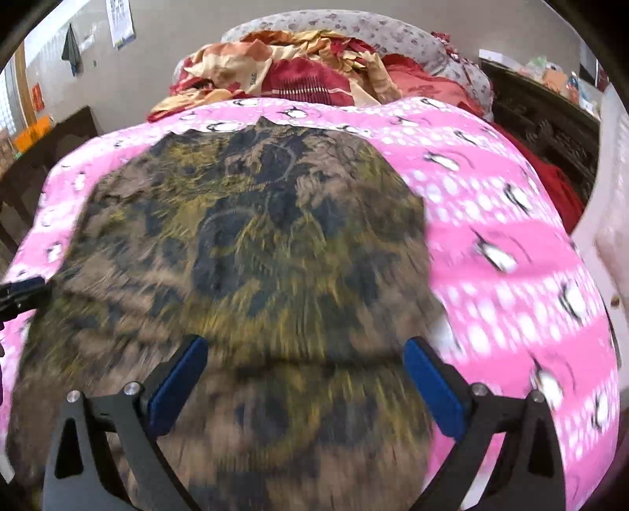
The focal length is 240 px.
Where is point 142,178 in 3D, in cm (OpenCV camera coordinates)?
(-20.9, -11.5, 24.1)

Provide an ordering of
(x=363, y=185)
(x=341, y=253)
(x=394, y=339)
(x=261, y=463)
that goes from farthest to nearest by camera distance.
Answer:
(x=363, y=185) > (x=341, y=253) > (x=394, y=339) > (x=261, y=463)

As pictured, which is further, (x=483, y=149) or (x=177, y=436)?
(x=483, y=149)

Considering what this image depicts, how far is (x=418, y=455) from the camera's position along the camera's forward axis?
96 mm

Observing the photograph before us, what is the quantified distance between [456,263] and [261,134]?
0.816 ft

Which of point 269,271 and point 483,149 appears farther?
point 483,149

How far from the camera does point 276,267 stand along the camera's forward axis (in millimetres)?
171

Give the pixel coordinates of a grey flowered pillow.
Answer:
[377,31]

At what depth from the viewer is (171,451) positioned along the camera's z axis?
97 mm

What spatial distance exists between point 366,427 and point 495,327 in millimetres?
127

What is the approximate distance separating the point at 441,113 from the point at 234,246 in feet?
1.43

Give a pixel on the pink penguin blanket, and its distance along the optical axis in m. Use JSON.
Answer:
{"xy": [491, 219], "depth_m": 0.195}

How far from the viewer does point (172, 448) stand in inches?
3.86

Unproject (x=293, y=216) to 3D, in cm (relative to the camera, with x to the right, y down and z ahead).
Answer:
(-1.0, -4.2, 19.3)

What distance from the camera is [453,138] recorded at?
0.27 metres

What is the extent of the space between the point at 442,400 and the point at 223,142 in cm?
30.3

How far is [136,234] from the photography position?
197 millimetres

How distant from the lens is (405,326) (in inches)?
5.78

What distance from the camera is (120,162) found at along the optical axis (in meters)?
0.26
